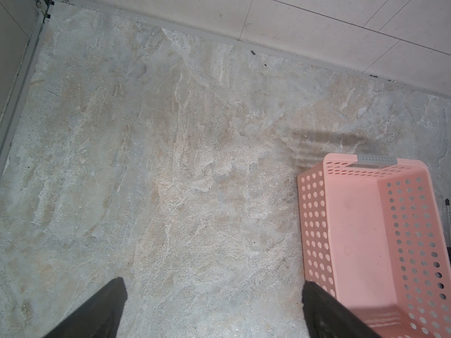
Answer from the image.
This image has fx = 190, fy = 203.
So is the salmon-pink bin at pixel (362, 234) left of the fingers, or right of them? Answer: The salmon-pink bin at pixel (362, 234)? right.
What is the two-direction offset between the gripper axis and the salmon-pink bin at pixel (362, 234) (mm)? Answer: Move the gripper 290 mm to the right and 176 mm down.
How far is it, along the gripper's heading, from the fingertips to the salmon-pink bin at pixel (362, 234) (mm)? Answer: Roughly 219 mm.
